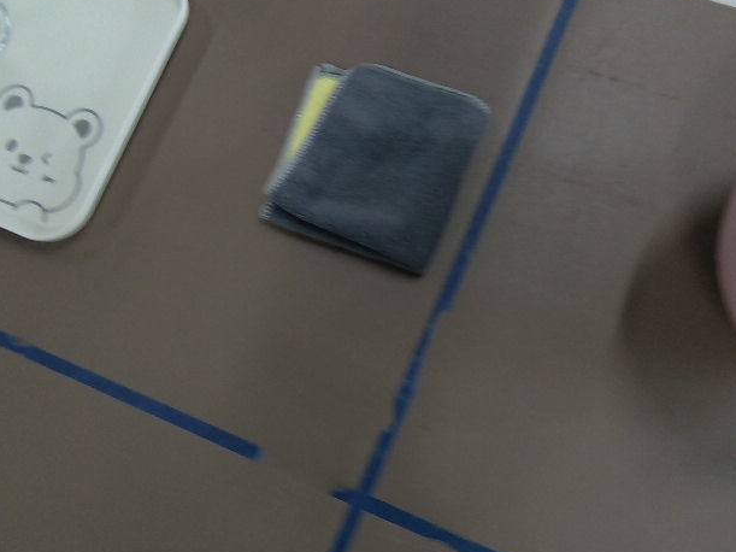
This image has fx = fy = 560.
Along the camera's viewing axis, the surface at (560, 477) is thirty-five centimetres out.
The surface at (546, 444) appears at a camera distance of thirty-five centimetres.
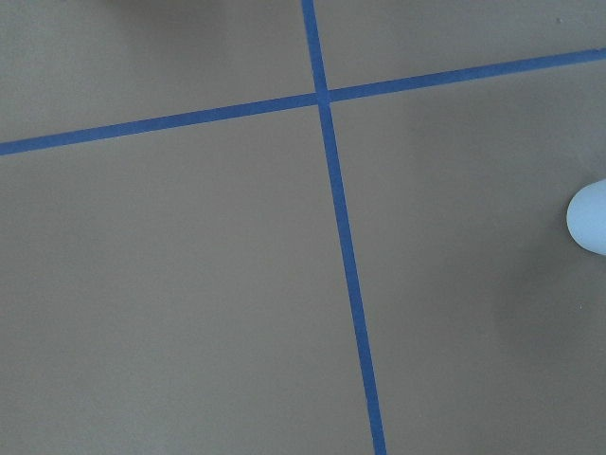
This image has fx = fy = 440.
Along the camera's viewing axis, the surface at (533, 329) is thirty-seven centimetres out.
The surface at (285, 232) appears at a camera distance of thirty-seven centimetres.
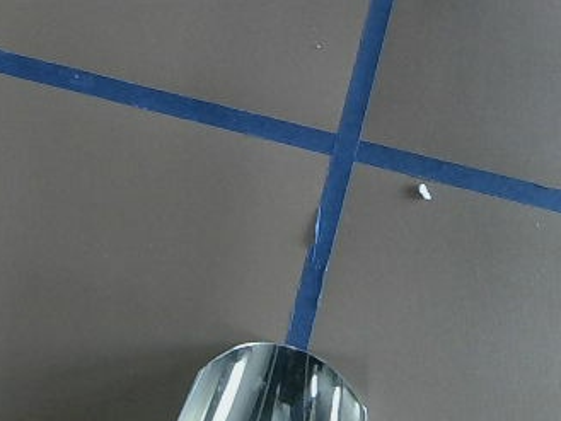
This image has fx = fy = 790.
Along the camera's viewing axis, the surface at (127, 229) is thirty-four centimetres out.
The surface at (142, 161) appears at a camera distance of thirty-five centimetres.
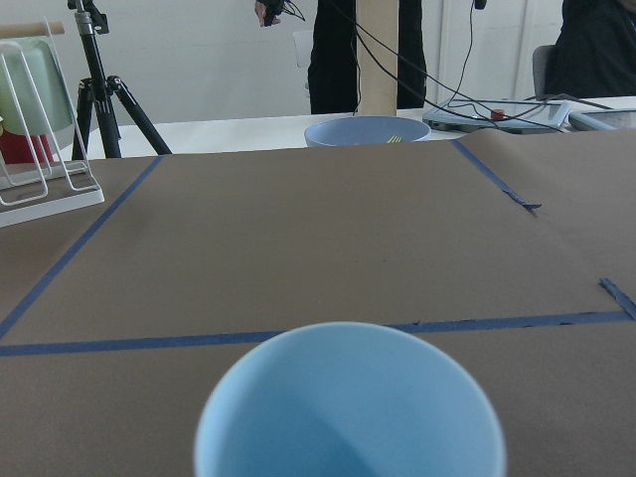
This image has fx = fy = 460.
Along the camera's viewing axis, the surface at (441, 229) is forty centimetres out.
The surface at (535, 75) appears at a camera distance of one hundred eighty-one centimetres.
